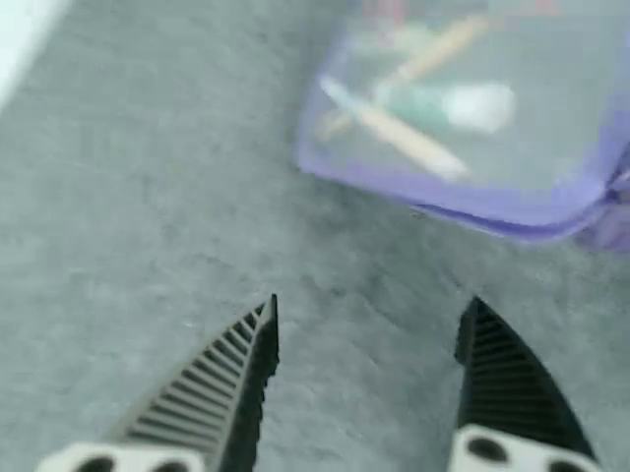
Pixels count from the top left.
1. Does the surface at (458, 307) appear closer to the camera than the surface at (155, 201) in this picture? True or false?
true
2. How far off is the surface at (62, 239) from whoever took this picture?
14.3 inches or so.
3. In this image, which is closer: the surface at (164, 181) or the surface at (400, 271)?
Pretty sure it's the surface at (400, 271).
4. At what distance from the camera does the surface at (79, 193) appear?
14.4 inches or so.
